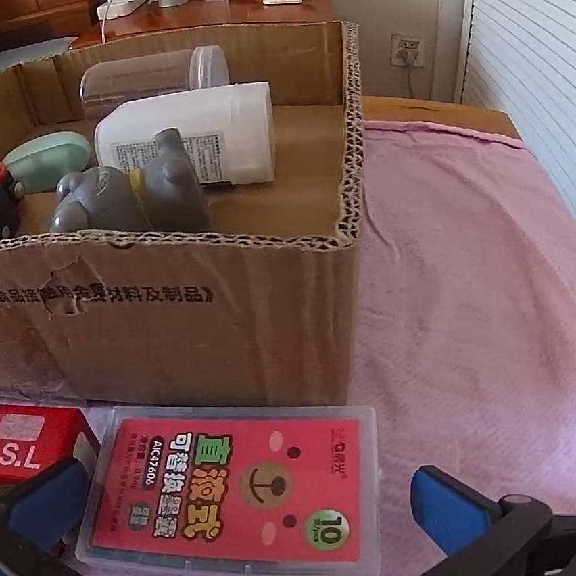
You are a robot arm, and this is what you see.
the red label at pixel (x=186, y=488) longest dimension: 6.9 centimetres.
camera-to-red toy at pixel (x=21, y=439) distance: 15.1 centimetres.
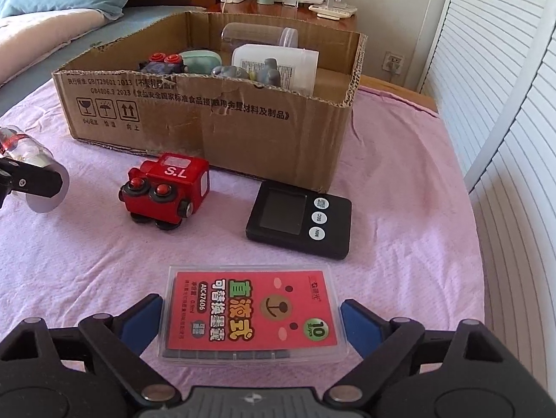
camera-to-red toy at pixel (x=165, y=191) distance: 19.3 centimetres.
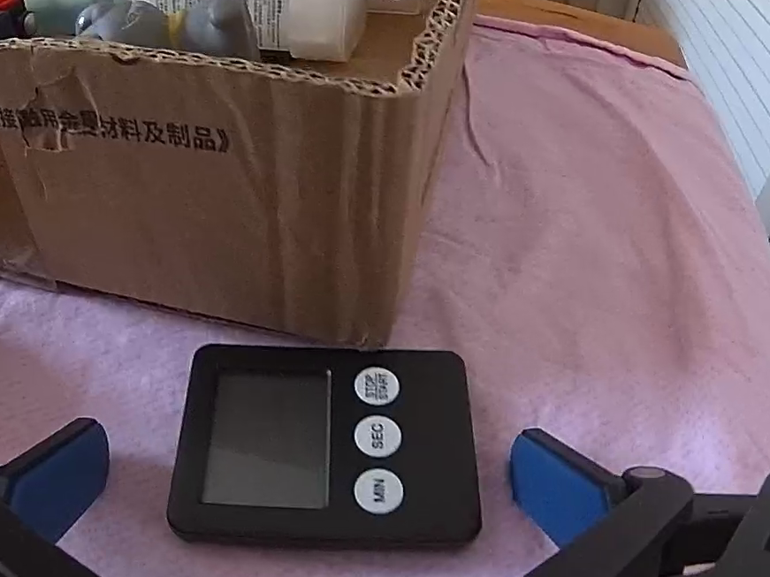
camera-to-black digital timer distance: 14.7 centimetres.
